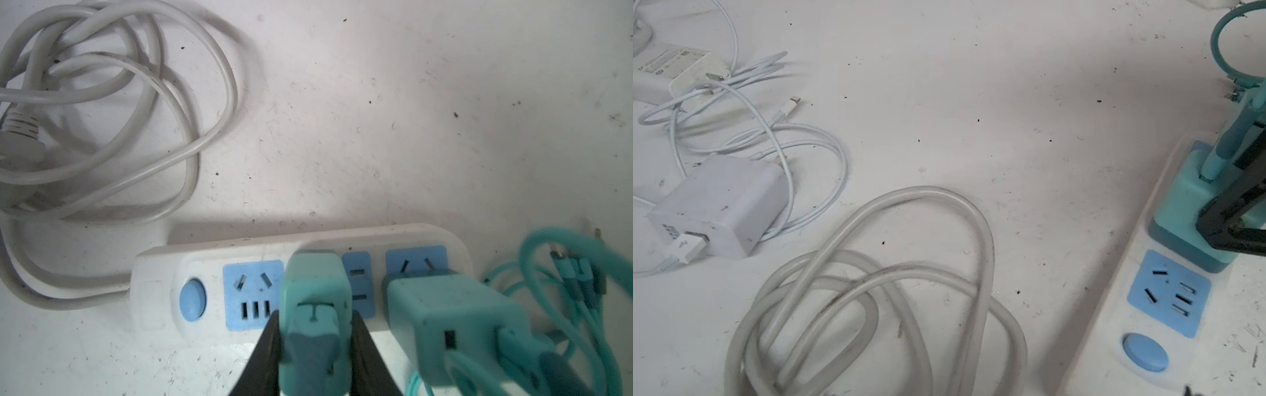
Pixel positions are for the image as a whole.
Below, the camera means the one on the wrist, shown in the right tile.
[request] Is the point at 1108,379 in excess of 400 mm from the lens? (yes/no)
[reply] no
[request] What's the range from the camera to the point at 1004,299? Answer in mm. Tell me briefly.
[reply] Looks like 221 mm.
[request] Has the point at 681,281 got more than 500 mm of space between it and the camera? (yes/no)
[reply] no
